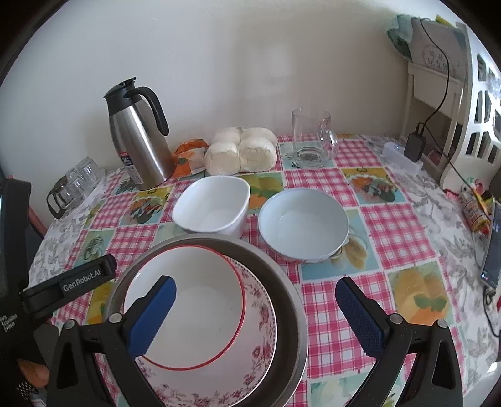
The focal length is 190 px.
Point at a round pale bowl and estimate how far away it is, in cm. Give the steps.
Location: (304, 222)
Opposite edges: (257, 218), (349, 232)
Span in pixels = sqrt((349 - 257)^2 + (232 - 218)^2) = 93 px
Real span ≈ 11.6 cm
Distance = focal length * real span / span in pixels = 190 * 11.6 / 93 = 23.7 cm
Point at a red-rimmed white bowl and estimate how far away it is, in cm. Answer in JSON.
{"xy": [200, 319], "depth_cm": 18.6}
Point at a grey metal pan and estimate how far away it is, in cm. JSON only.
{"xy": [288, 291], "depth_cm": 16.9}
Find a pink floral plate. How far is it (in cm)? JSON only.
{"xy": [260, 326], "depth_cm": 16.9}
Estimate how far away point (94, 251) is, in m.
0.316
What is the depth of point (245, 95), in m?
0.458
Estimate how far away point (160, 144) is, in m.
0.396
